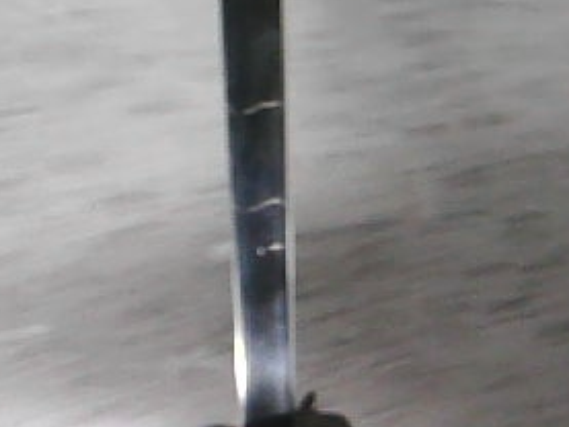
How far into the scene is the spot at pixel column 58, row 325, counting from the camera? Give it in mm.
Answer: Looks like 170 mm.
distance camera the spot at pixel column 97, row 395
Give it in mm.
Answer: Looks like 170 mm.
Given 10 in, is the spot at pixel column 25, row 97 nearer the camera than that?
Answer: Yes
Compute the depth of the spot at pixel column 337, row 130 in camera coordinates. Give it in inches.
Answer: About 6.6 in.
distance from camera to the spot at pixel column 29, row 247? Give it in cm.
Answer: I'd say 17.0 cm.
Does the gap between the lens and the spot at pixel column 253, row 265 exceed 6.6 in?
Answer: No
